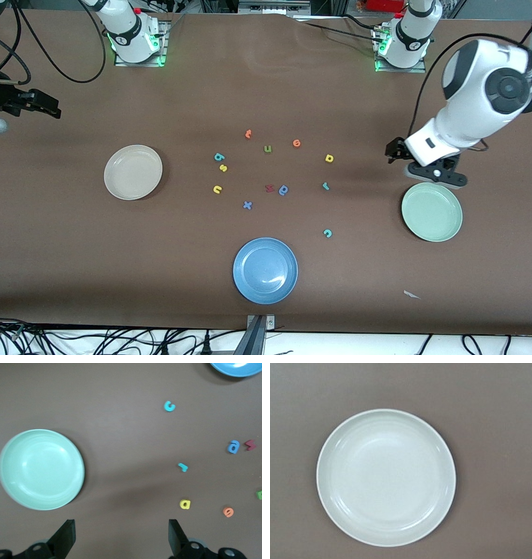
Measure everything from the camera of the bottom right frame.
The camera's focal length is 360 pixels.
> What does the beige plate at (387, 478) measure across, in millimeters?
Around 202 millimeters
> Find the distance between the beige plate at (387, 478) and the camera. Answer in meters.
Around 0.535 meters
